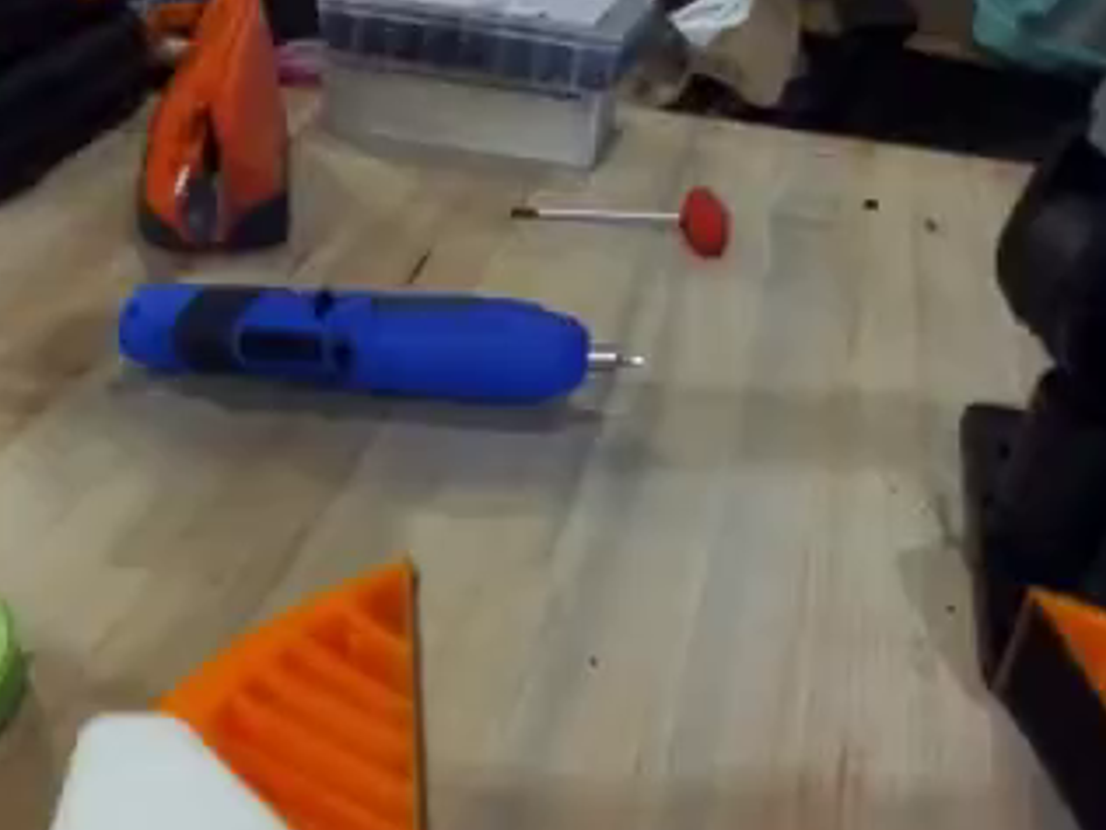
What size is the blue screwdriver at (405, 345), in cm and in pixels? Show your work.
Real span: about 23.0 cm
Opposite edges: (120, 335), (623, 354)
Span in pixels = sqrt((623 - 120)^2 + (354 - 335)^2) = 503 px
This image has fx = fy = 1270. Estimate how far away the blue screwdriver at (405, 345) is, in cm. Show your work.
Depth = focal length * real span / span in pixels = 1270 * 23.0 / 503 = 58.1 cm
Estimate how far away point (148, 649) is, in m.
0.424
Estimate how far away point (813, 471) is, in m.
0.541
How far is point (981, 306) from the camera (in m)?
0.683
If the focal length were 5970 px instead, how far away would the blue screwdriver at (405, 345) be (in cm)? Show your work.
Depth = focal length * real span / span in pixels = 5970 * 23.0 / 503 = 273.0 cm
